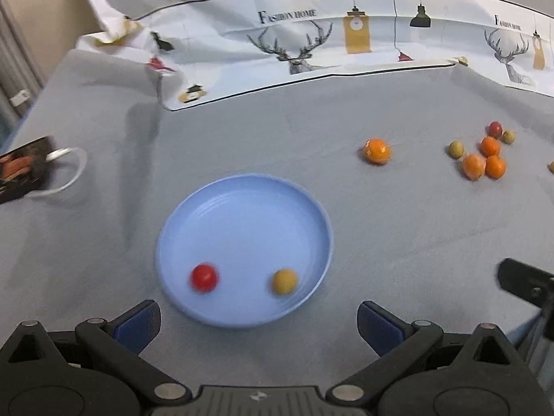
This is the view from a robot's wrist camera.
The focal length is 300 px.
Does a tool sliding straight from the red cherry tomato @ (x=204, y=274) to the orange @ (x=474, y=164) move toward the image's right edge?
yes

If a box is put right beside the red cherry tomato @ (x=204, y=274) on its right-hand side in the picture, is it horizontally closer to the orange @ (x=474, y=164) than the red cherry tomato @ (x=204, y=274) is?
yes

